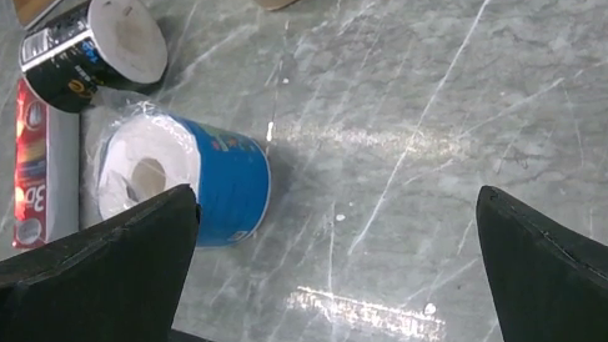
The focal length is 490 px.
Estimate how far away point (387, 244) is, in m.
0.41
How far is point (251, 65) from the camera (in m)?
0.49
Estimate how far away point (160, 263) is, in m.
0.12
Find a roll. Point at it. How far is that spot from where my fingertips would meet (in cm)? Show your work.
Where the fingertips would meet: at (335, 199), depth ≈ 14.9 cm
Roll: at (156, 152), depth ≈ 38.7 cm
Forward = object depth − fingertip depth = 38.7 − 14.9 = 23.8 cm
Right of the fingertips ≈ -15.0 cm
Down from the fingertips ≈ -0.7 cm
Distance = √(forward² + right² + down²) = √(23.8² + (-15.0)² + (-0.7)²) = 28.1 cm
